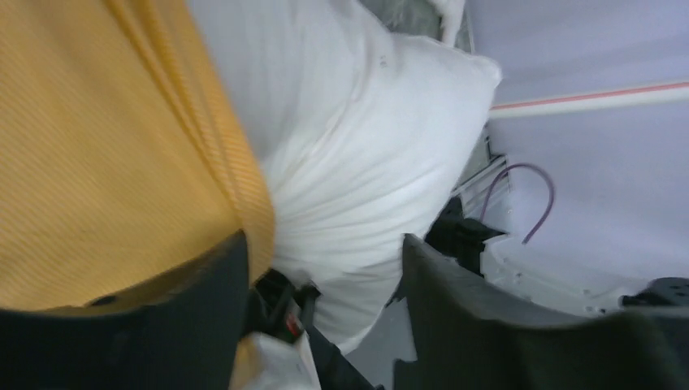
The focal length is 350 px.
distance from camera to the pillow at (358, 146)?

Roughly 26.4 centimeters.

Camera-to-point at (368, 240) range?

Roughly 30.9 centimeters.

Estimate depth: the pillowcase at (106, 138).

Roughly 15.6 centimeters.

Check: the point at (616, 80) nearer than 40 centimeters to camera? Write 1 for yes and 0 for no.

0

Which is further off, the point at (592, 304) or the point at (557, 26)?

The point at (557, 26).

Give me the depth of the point at (406, 201).

Roughly 30.5 centimeters.

